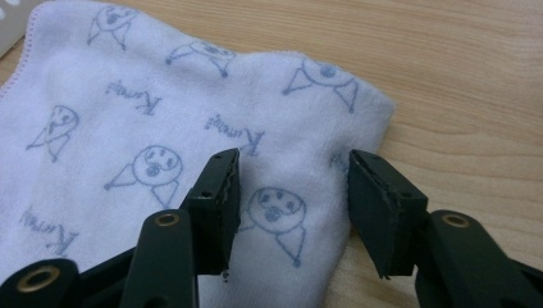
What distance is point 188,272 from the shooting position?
0.158 ft

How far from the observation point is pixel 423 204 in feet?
0.210

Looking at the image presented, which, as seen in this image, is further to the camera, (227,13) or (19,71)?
(227,13)

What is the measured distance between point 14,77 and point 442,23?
22.2 cm

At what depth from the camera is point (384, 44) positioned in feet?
0.480

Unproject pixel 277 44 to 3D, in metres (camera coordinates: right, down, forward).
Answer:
(0.004, -0.063, 0.160)

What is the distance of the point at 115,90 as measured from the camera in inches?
4.70

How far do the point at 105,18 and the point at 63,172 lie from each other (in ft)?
0.240

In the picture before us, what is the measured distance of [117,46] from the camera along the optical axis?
123 mm

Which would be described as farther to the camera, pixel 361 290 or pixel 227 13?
pixel 227 13

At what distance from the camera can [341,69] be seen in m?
0.108

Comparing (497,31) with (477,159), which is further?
(497,31)

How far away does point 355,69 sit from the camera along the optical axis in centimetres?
14.2

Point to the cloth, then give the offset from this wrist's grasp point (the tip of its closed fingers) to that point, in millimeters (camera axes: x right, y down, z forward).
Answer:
[191,128], offset (-40, -16, -4)

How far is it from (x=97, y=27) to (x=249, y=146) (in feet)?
0.318

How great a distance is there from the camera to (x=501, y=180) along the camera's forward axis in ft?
0.345

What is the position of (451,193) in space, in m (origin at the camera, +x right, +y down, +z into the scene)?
(0.069, 0.015, 0.106)

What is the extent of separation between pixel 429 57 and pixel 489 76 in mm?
27
